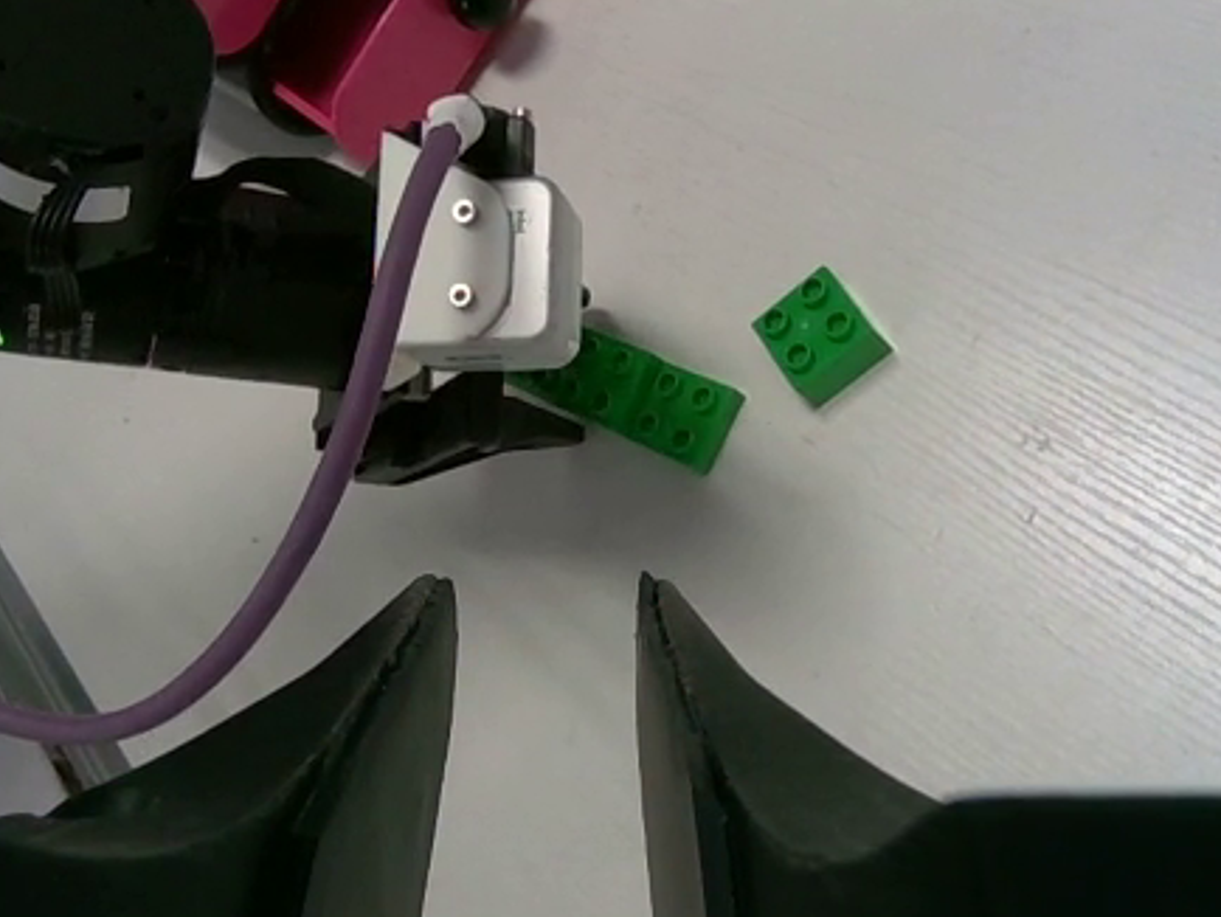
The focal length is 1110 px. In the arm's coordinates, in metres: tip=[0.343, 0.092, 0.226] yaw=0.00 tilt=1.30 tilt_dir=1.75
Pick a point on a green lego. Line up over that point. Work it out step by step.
Green lego: pixel (820, 336)
Going straight down, the gripper lands at: (962, 760)
Error right in the image ~ -0.025 m
Error up in the image ~ 0.134 m
Image right, in the arm's axes = (cos(yaw), sin(yaw)) = (cos(0.00), sin(0.00)) = (1.000, 0.000)
Image up, in the arm's axes = (-sin(yaw), cos(yaw)) = (0.000, 1.000)
Move = error right * image right + error up * image up = -0.025 * (1.000, 0.000) + 0.134 * (0.000, 1.000) = (-0.025, 0.134) m
New position = tip + move = (0.343, 0.092) + (-0.025, 0.134) = (0.318, 0.226) m
Length of the move = sqrt((-0.025)**2 + 0.134**2) = 0.136 m
Lined up before the move (within 0.02 m)? 0.136 >= 0.02, so no
